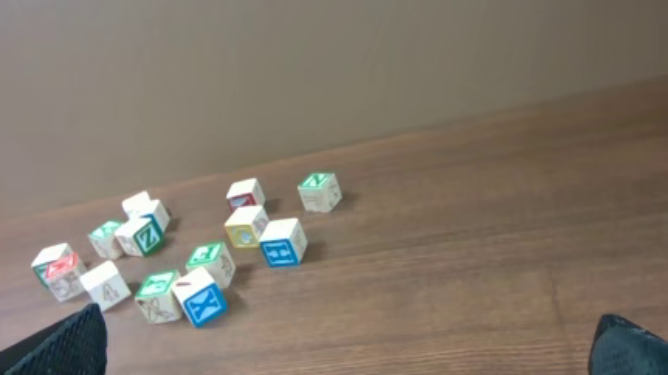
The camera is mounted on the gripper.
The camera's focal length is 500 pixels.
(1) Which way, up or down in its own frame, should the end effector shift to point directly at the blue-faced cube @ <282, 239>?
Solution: Down
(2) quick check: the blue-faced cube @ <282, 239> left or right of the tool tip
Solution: Left
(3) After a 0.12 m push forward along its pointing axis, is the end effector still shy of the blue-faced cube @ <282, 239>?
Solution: Yes
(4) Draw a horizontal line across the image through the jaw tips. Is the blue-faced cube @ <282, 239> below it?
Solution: No
